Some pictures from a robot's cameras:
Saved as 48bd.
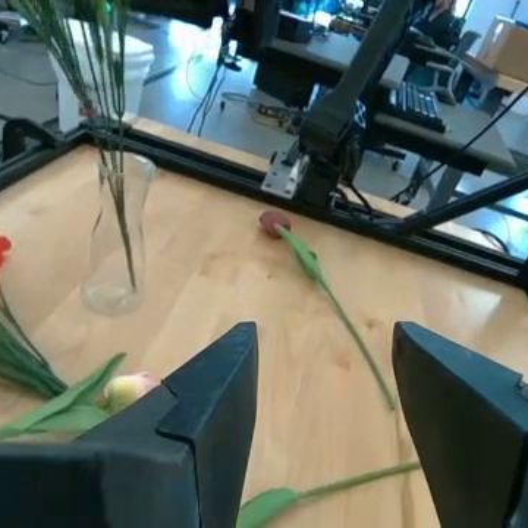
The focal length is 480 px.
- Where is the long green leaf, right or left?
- Left
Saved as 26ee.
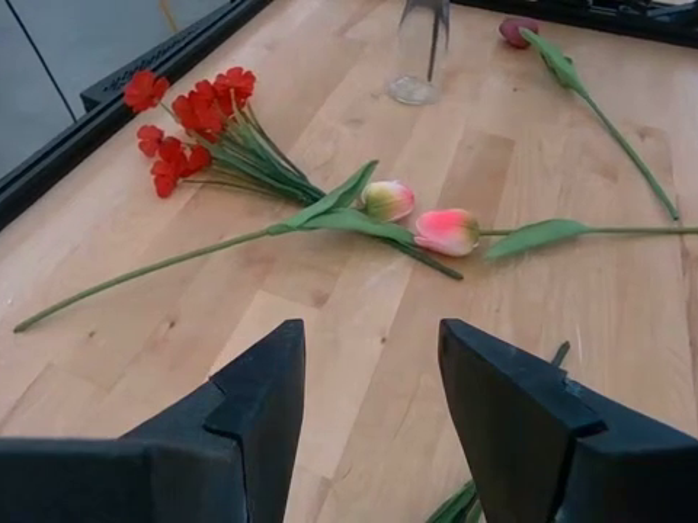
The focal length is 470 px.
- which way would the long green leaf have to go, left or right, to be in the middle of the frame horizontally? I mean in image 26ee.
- Left
